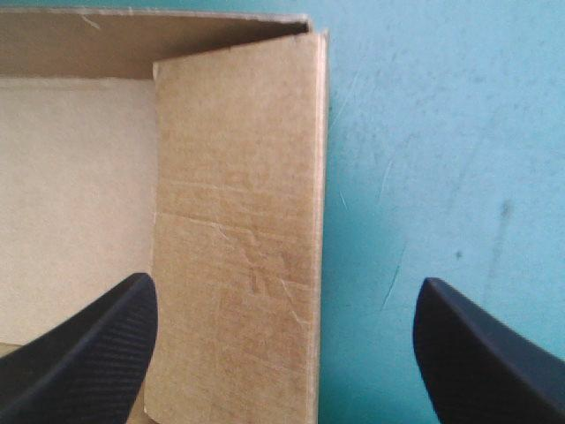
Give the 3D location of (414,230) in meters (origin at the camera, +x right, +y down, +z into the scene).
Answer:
(0.081, 0.024, 0.265)

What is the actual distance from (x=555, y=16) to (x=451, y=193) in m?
0.114

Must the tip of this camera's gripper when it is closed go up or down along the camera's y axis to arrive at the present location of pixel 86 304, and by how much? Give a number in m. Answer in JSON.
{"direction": "down", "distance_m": 0.042}

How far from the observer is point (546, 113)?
252mm

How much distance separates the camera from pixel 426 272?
26.5cm

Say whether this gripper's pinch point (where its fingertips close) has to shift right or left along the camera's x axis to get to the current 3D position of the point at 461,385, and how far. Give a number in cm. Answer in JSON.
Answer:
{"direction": "right", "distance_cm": 3.7}

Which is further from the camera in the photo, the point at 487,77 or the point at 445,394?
the point at 487,77

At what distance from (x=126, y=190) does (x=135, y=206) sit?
1.2 cm

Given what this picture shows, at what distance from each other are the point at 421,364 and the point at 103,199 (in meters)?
0.229

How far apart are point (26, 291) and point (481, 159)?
30.0 cm

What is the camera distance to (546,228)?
0.840 feet

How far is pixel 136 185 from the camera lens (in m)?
0.280

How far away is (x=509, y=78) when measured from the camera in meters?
0.253

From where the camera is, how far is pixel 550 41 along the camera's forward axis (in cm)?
24.9

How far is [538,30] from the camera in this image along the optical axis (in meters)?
0.250

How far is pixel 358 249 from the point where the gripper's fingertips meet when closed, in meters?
0.154

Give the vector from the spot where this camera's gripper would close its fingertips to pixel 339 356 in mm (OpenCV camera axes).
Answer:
(35, 71, 151)

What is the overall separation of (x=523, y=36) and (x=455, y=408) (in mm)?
228

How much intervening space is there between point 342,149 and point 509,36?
114 mm

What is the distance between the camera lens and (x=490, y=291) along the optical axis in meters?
0.261

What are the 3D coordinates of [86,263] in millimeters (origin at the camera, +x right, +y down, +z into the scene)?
(-127, 47, 286)

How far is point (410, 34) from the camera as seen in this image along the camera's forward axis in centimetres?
25.8

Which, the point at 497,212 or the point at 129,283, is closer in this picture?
the point at 129,283

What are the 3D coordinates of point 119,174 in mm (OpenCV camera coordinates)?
(-103, -11, 280)

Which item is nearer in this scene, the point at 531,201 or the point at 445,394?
the point at 445,394
